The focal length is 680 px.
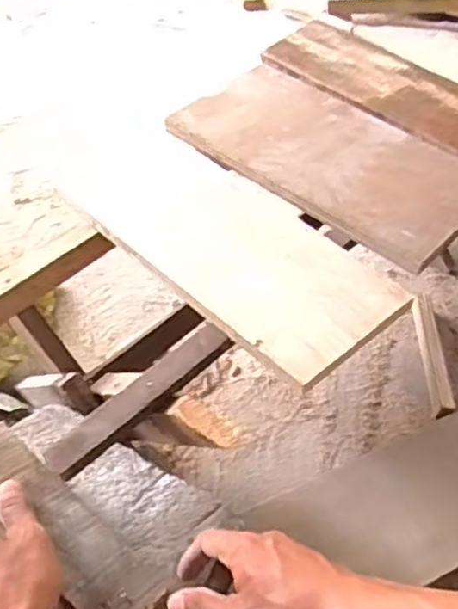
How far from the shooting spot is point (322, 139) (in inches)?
29.93

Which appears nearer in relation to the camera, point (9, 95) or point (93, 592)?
point (93, 592)

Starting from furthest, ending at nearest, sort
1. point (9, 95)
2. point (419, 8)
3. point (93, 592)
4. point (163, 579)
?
point (419, 8)
point (9, 95)
point (163, 579)
point (93, 592)

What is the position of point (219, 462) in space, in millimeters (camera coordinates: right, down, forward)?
(-11, 170, 726)

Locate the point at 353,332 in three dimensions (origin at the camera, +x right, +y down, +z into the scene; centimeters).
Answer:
(10.8, 2.4, 58.5)

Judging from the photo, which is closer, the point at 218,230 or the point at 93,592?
the point at 93,592

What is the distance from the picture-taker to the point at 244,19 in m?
1.431

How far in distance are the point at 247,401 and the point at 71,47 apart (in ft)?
2.826

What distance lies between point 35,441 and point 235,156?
364mm

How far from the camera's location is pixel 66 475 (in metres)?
0.512

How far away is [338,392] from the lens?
2.590 feet

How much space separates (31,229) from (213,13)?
28.82 inches

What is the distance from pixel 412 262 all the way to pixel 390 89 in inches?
11.66

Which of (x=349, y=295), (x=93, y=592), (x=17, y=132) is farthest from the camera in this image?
(x=17, y=132)

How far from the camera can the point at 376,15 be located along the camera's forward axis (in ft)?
4.638

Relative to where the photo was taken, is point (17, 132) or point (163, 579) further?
point (17, 132)

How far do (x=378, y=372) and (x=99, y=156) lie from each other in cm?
51.4

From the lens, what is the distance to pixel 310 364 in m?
0.555

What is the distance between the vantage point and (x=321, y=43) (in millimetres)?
899

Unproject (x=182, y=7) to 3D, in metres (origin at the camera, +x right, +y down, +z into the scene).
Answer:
(-0.096, -0.616, 1.448)

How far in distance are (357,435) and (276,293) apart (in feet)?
0.754

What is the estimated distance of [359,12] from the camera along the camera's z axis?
140.4 centimetres

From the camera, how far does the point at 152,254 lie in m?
0.646
